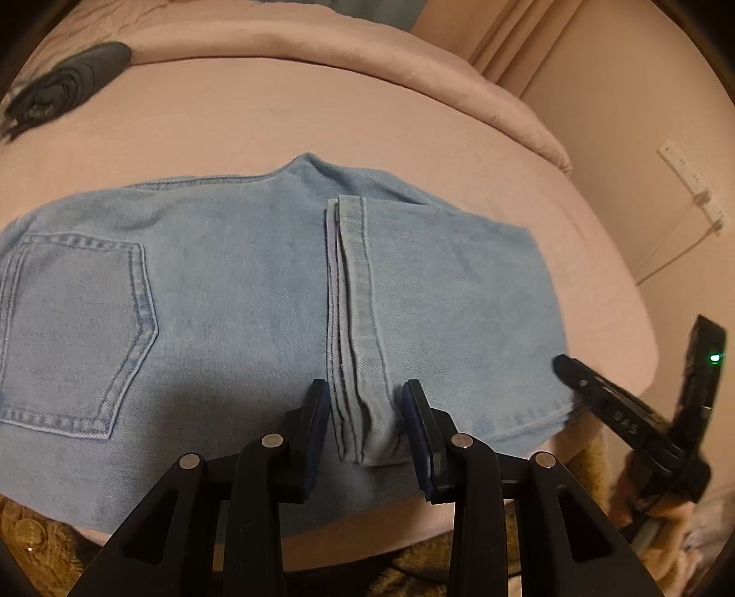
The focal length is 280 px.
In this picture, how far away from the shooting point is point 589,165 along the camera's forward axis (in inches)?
37.67

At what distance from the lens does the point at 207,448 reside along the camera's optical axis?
0.09 meters

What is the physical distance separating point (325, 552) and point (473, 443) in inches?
3.06

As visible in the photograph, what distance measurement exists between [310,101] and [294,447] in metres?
0.37

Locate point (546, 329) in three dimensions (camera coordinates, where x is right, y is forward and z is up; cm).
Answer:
(14.5, 19.5, -1.0)

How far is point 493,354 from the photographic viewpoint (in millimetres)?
159

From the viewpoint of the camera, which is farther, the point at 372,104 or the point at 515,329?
the point at 372,104

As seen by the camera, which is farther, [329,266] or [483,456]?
[329,266]

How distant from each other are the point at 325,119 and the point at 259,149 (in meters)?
0.11

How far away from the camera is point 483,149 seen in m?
0.39

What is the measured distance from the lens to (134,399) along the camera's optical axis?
84 mm

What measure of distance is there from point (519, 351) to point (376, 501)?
0.430ft

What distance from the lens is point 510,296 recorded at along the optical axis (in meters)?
0.19

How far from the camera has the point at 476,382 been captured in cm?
14.4

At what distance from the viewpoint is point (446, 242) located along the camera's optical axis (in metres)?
0.18

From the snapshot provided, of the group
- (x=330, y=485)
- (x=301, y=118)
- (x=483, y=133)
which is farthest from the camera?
(x=483, y=133)

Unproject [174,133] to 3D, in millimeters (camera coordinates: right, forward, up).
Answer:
(-171, 179, 166)

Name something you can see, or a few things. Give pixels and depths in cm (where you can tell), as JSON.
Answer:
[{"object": "dark rolled garment", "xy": [69, 83]}, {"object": "bed", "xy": [321, 115], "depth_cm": 26.6}, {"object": "wall socket strip", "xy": [692, 183]}]
